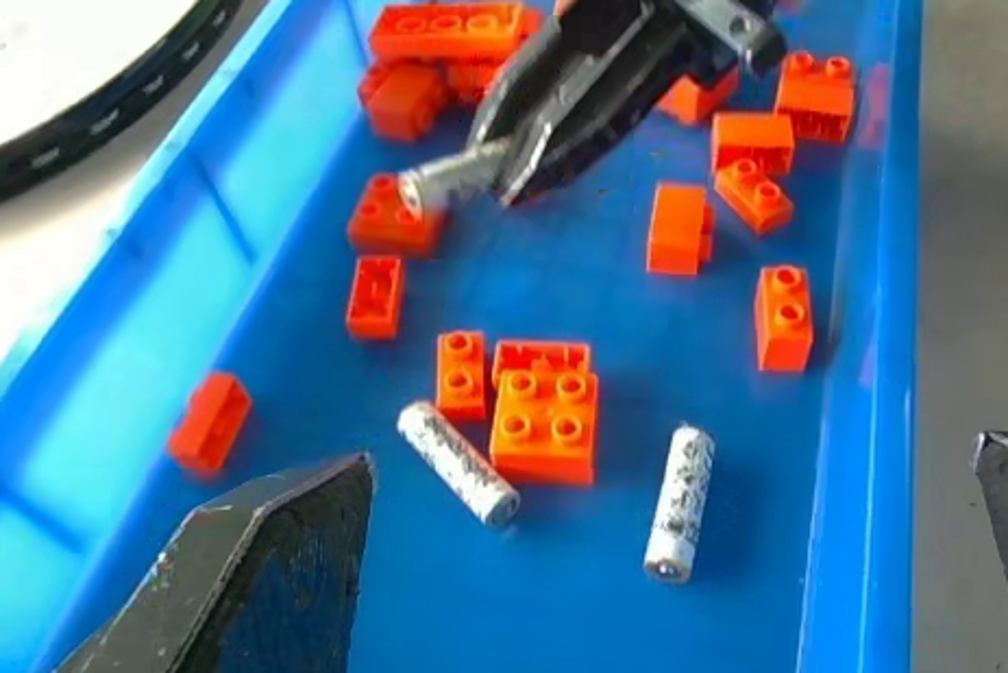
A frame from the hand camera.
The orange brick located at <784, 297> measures 0.017 m across.
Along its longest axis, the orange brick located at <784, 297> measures 0.034 m.
